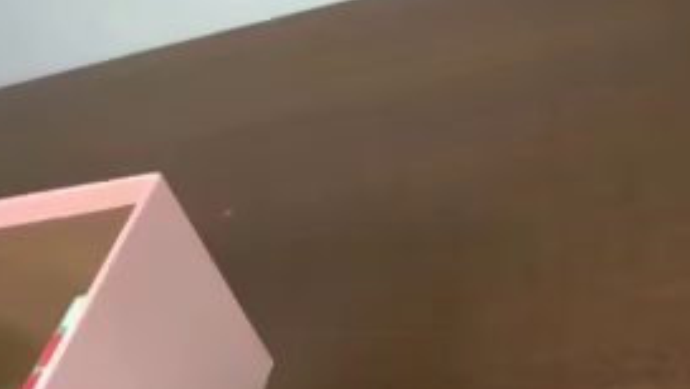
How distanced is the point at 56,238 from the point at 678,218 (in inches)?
9.76

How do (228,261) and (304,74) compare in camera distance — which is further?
(304,74)

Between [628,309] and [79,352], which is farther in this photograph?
[628,309]

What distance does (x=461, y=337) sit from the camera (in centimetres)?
32.6

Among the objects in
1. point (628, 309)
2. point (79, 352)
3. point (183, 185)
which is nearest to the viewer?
point (79, 352)

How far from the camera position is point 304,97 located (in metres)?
0.527

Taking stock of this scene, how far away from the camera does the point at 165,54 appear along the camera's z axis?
0.663 meters

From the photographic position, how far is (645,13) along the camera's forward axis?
46.6 cm

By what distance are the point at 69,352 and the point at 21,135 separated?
427mm

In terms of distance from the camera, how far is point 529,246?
35.2 cm

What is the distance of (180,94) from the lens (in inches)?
23.34

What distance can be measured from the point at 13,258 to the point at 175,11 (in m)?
0.368

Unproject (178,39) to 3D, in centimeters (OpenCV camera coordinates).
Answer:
(-13.3, -12.7, 67.4)

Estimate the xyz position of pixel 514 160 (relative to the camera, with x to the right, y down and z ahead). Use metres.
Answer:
(0.085, -0.017, 0.403)

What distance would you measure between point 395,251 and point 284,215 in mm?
77

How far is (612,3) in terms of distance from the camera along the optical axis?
490 mm

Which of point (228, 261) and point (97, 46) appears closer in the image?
point (228, 261)

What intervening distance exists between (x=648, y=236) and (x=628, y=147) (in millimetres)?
63

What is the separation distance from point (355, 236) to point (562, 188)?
0.101 metres

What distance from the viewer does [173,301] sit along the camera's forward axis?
29.4 centimetres

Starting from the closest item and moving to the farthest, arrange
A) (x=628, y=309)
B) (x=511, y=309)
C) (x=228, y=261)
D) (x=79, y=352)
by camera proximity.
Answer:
(x=79, y=352), (x=628, y=309), (x=511, y=309), (x=228, y=261)

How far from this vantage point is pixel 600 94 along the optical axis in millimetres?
421

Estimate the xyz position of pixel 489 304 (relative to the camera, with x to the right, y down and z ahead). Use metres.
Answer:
(0.060, 0.045, 0.334)
